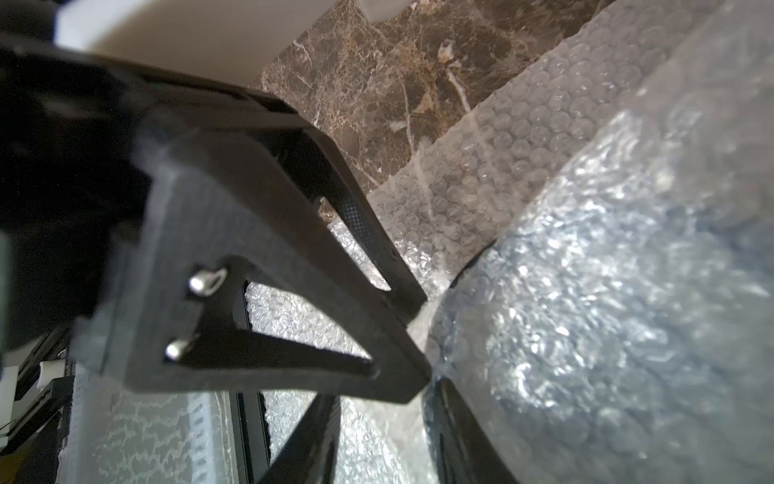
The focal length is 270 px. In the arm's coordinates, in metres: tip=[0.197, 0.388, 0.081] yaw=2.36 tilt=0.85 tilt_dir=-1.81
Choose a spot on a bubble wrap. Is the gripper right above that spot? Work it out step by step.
Bubble wrap: pixel (469, 182)
Where the gripper would land: (447, 365)
Error right in the image: about 0.019 m
Error up in the image: about 0.098 m
Image right, in the arm's axes = (cos(yaw), sin(yaw)) = (cos(2.36), sin(2.36)) = (-0.710, 0.704)
Image up, in the arm's axes = (-sin(yaw), cos(yaw)) = (-0.704, -0.710)
Move = error right * image right + error up * image up = 0.019 * (-0.710, 0.704) + 0.098 * (-0.704, -0.710) = (-0.082, -0.056) m
Goal = tip + move = (0.197, 0.388) + (-0.082, -0.056) = (0.115, 0.332) m
Length of the move = sqrt((-0.082)^2 + (-0.056)^2) = 0.099 m
Lined up (within 0.02 m)? 0.099 >= 0.02, so no
